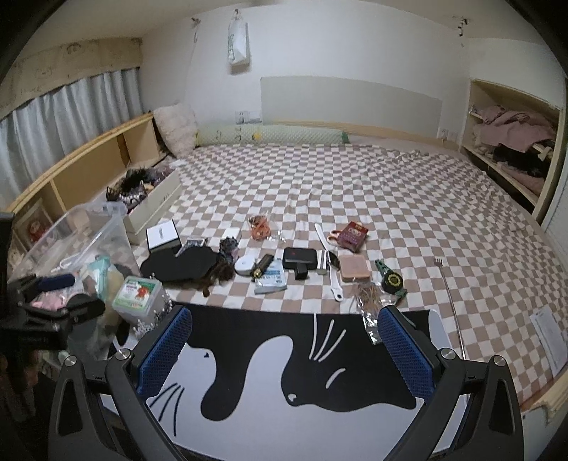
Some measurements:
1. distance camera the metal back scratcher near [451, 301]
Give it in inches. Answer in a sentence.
From the viewpoint of this photo, the metal back scratcher near [451, 301] is 14.1 inches away.
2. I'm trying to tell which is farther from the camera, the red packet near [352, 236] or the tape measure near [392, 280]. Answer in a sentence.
Between the red packet near [352, 236] and the tape measure near [392, 280], the one lying at greater depth is the red packet.
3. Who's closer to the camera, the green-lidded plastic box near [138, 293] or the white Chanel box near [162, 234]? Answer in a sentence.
Comparing how far the green-lidded plastic box near [138, 293] and the white Chanel box near [162, 234] are from the camera, the nearer is the green-lidded plastic box.
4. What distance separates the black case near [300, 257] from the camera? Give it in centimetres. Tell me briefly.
The black case near [300, 257] sits 47.6 centimetres from the camera.
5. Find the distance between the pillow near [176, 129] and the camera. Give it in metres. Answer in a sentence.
The pillow near [176, 129] appears at a camera distance of 0.949 metres.
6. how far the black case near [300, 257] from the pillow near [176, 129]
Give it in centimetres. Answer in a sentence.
Measured in 3D, the distance from the black case near [300, 257] to the pillow near [176, 129] is 100.1 centimetres.
